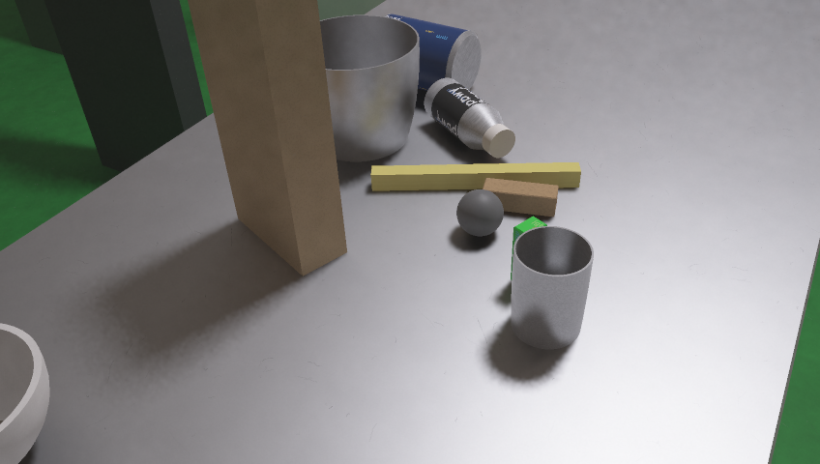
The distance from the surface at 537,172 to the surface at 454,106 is 4.5 inches.
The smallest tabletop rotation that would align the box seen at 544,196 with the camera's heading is 74°.
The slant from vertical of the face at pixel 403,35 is 1°.
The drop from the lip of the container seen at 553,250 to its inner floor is 2.4 inches.
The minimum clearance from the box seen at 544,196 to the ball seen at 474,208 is 0.5 inches.
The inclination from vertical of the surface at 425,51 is 36°.
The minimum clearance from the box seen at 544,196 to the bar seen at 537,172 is 0.4 inches.
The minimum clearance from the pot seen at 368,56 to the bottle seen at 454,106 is 0.6 inches.
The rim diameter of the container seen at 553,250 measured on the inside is 2.0 inches.
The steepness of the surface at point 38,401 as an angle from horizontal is 85°.
